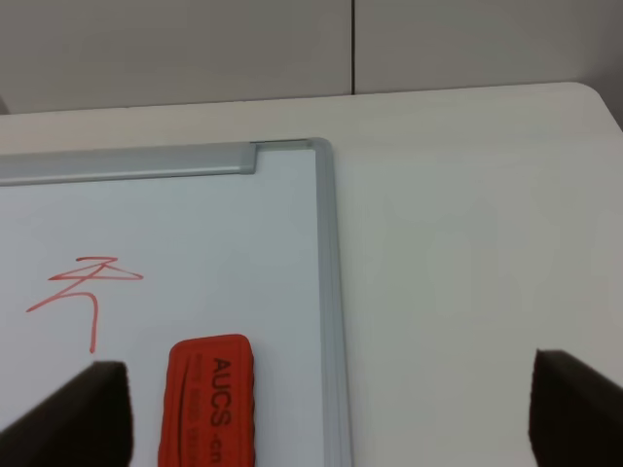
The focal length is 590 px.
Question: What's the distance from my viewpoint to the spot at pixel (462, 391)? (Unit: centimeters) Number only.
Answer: 40.4

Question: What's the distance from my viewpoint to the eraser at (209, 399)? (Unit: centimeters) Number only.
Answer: 38.9

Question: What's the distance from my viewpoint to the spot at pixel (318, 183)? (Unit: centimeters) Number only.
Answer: 55.6

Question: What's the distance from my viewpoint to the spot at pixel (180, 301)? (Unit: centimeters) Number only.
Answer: 46.8

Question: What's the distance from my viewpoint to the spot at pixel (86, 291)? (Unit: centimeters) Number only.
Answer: 48.0

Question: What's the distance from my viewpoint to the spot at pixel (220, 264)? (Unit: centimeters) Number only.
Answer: 49.3

